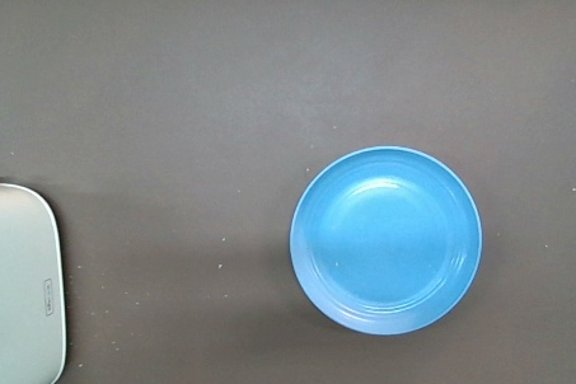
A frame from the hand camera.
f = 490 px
The round blue plate @ [385, 239] has a width of 20.1 cm.
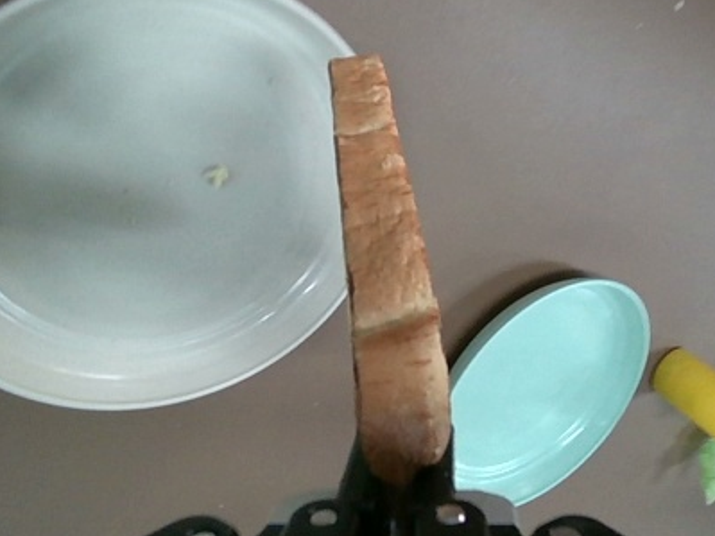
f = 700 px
The slice @ [389, 280] has a width of 1.7 cm.
